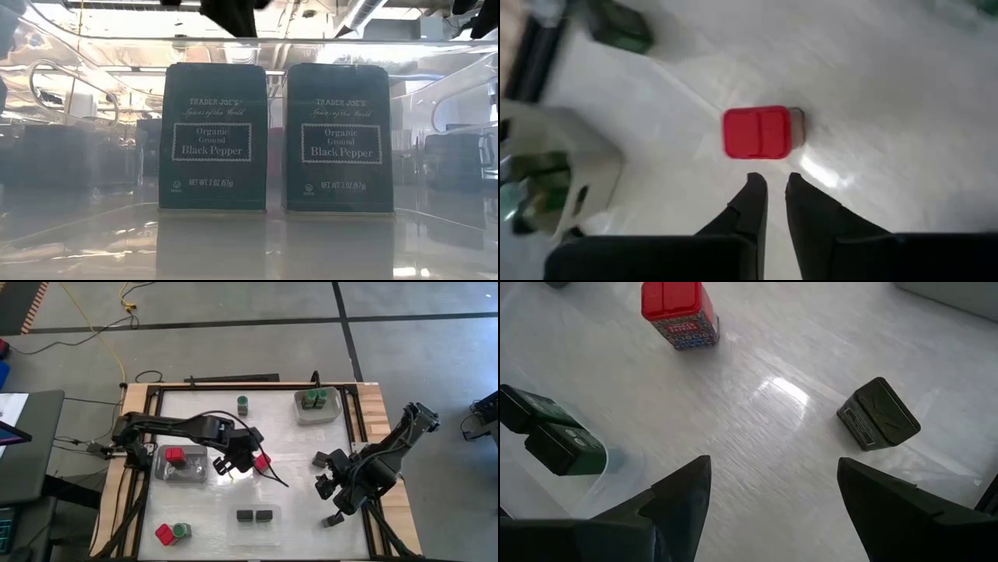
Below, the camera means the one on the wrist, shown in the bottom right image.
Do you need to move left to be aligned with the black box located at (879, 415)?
no
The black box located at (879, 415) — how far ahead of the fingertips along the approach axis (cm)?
The black box located at (879, 415): 10.7 centimetres.
